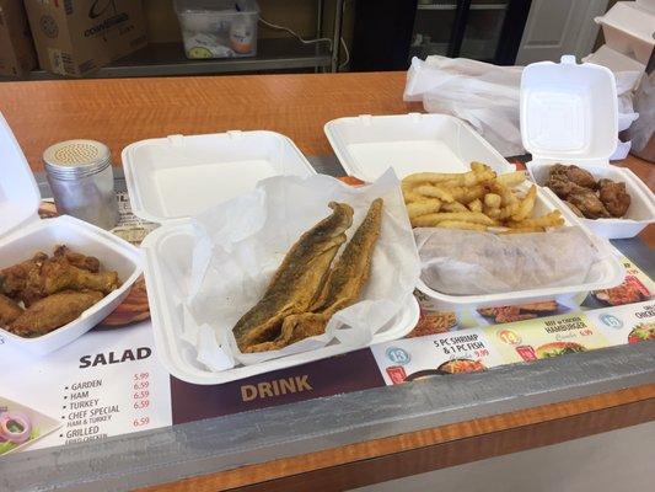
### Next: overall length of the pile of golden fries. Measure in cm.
17.3

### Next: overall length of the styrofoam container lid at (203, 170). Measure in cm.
21.7

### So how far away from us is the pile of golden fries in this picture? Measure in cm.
85.0

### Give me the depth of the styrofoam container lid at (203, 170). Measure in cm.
95.6

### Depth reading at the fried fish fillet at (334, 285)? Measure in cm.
72.2

